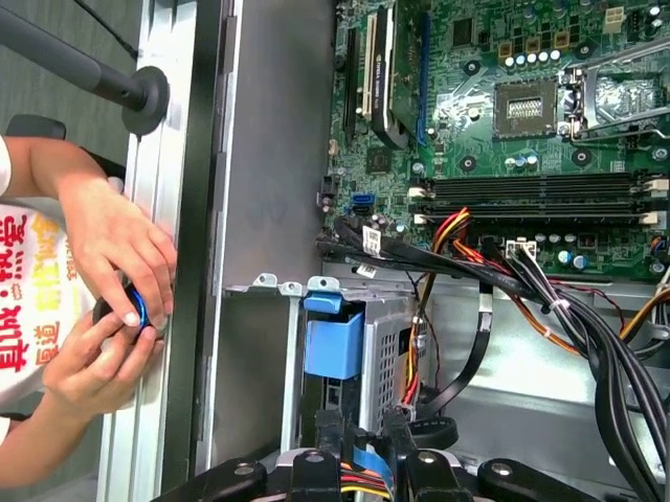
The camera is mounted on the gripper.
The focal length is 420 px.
the surface at column 540, row 174 distance to camera	0.292 m
the surface at column 320, row 373 depth estimate	0.202 m
range to the surface at column 633, row 230	0.267 m
the surface at column 495, row 452 distance to camera	0.312 m
distance camera to the surface at column 479, row 400	0.318 m
